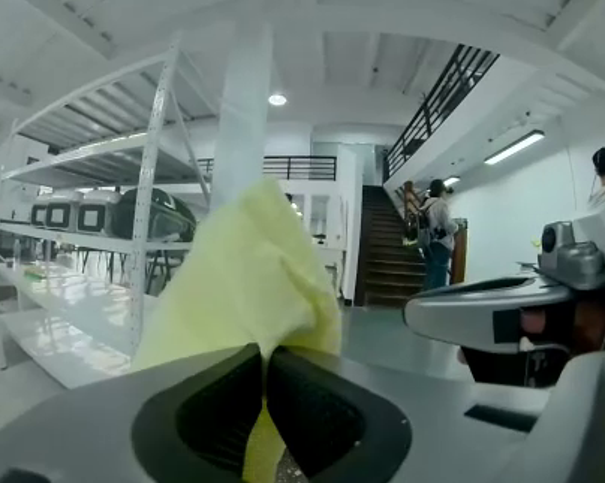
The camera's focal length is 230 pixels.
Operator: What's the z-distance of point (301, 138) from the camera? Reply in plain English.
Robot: I'd say 6.32 m.
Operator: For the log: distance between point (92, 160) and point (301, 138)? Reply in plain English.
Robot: 6.13 m
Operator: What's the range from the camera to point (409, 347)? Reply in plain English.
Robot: I'd say 1.98 m.
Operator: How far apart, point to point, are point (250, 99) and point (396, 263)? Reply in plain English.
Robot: 3.30 m or so.
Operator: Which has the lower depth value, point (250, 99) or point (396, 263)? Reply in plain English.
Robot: That's point (250, 99).
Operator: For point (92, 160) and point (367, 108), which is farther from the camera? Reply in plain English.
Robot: Farther: point (367, 108)
